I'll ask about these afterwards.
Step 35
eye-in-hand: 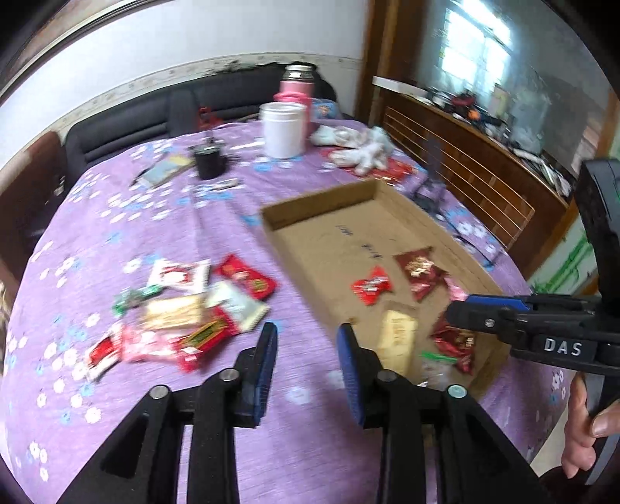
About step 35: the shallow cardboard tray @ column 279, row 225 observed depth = 0.30 metres.
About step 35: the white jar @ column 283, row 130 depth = 0.39 metres.
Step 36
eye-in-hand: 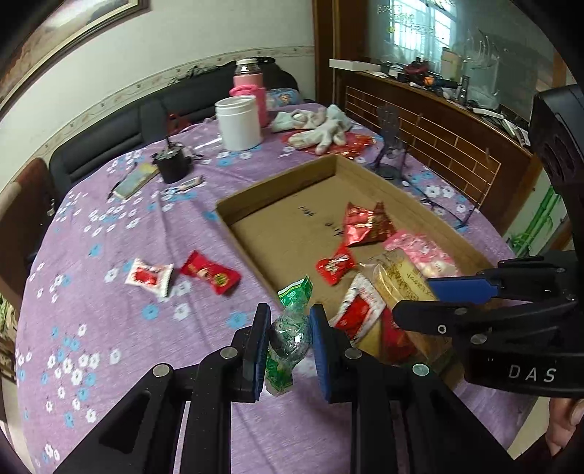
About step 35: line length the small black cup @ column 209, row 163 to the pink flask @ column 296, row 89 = 0.26 metres.
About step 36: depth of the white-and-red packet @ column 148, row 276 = 0.23 metres.
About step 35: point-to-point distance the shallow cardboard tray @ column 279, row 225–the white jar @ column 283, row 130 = 0.22 metres.
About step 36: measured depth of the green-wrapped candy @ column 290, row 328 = 0.11 metres.
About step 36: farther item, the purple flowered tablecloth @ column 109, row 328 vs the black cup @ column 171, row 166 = The black cup.
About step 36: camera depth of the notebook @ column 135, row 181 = 0.39 metres.
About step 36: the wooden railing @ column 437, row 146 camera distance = 0.71 metres.
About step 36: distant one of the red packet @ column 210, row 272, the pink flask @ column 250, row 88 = The pink flask.
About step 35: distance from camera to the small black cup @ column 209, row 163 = 0.37 metres.
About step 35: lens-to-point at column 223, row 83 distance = 1.04 metres.
